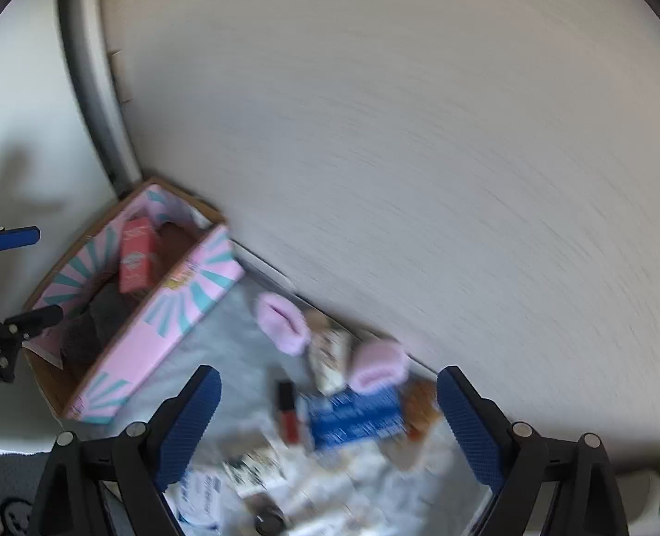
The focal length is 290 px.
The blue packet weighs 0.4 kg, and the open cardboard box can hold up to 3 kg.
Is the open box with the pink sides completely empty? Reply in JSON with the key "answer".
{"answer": "no"}
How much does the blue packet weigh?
0.4 kg
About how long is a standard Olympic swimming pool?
50 metres
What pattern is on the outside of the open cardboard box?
Teal rays on pink
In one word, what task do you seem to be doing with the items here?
Sorting
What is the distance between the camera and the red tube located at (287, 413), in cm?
29.2
